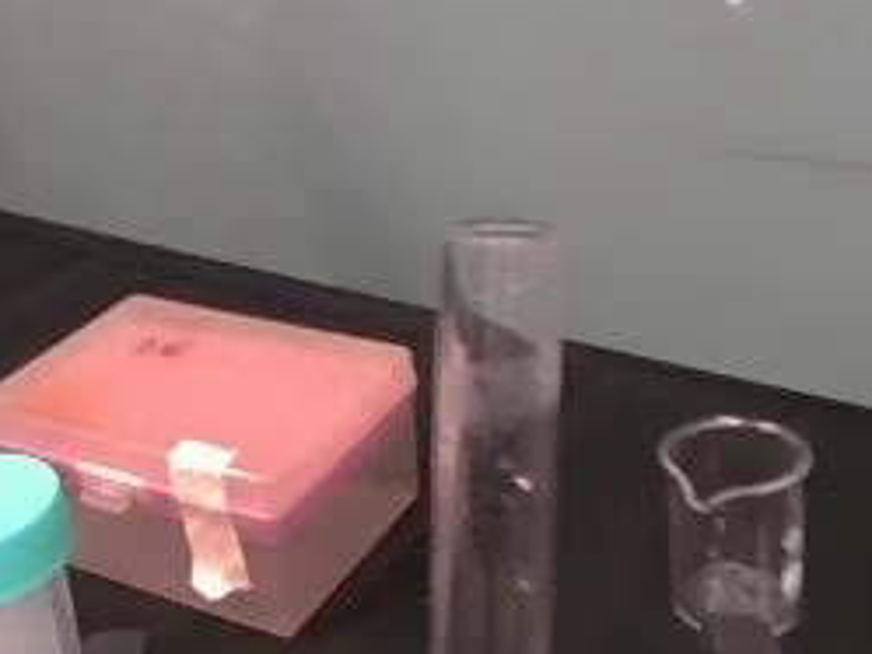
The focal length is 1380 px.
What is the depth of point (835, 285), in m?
0.775
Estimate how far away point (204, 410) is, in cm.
41.9
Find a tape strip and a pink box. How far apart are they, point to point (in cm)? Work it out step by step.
Tape strip: pixel (218, 522), depth: about 39.3 cm
Pink box: pixel (141, 389), depth: about 43.5 cm
Difference across the image: about 4.2 cm
Depth difference = 43.5 - 39.3 = 4.2 cm
Distance = sqrt(difference across the image^2 + depth difference^2) = sqrt(4.2^2 + 4.2^2) = 5.9 cm
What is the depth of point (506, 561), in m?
0.202
